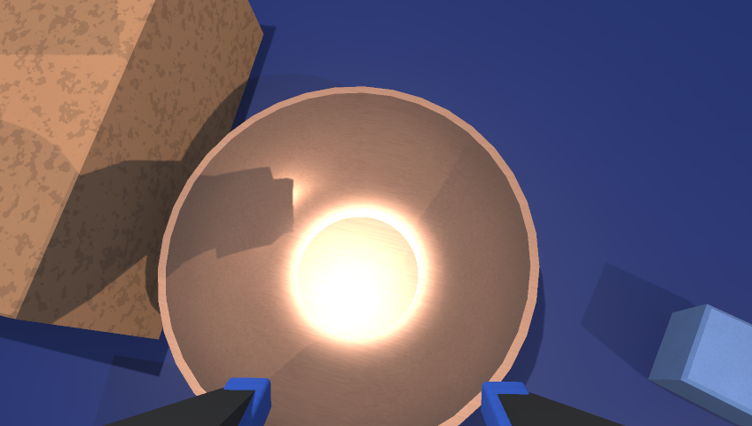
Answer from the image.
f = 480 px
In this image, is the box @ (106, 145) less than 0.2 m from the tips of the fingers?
Yes
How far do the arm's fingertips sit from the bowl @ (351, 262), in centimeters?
Approx. 10.7 cm
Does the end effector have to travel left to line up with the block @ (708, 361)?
No
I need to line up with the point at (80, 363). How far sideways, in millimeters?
Left 135 mm
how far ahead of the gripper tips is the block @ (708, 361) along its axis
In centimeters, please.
Approx. 5.5 cm
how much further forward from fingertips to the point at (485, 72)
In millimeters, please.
Approx. 151 mm
